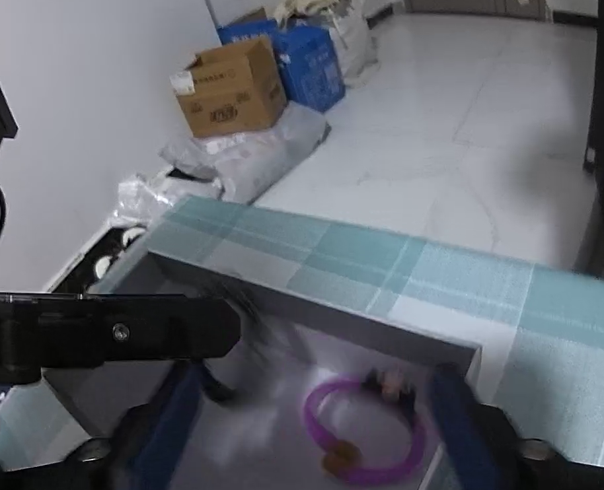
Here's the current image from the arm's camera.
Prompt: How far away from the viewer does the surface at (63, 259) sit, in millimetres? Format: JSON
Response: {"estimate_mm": 986}

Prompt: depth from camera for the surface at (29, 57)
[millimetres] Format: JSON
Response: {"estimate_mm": 762}

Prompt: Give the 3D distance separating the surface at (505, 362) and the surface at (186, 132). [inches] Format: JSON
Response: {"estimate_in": 48.0}

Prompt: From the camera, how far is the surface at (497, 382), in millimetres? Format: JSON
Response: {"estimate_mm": 173}

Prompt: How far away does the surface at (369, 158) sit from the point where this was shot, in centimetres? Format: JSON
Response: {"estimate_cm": 109.0}

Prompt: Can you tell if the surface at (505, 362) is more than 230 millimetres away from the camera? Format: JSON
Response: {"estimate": false}

